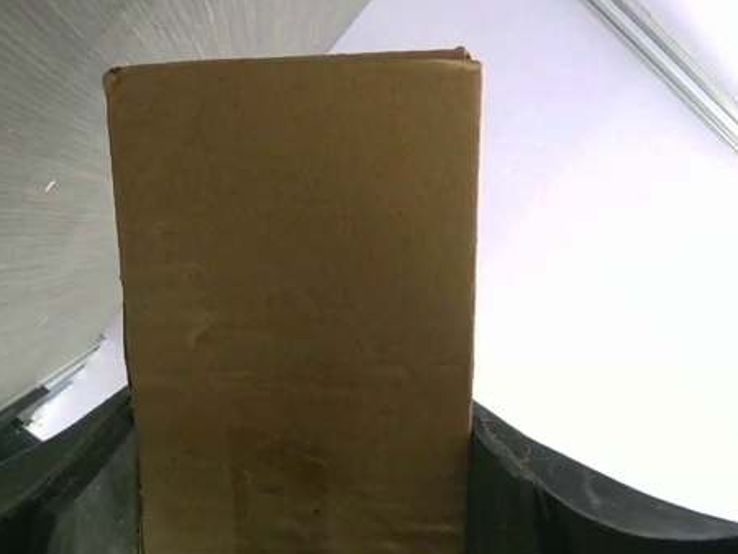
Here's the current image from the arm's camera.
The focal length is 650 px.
Nearer to camera: the surface at (x=661, y=245), or the surface at (x=464, y=443)? The surface at (x=464, y=443).
Distance between the surface at (x=177, y=148) and the surface at (x=389, y=526) please 7.6 cm.
Tell me the distance from the viewpoint to the surface at (x=169, y=76). 10.0 cm.
Give me the range from the camera to the surface at (x=177, y=148). 10.2 cm.
The surface at (x=169, y=76) and the surface at (x=464, y=443): distance? 7.8 cm.
What distance separates the surface at (x=661, y=245) from the surface at (x=520, y=256)? 19.5 cm.
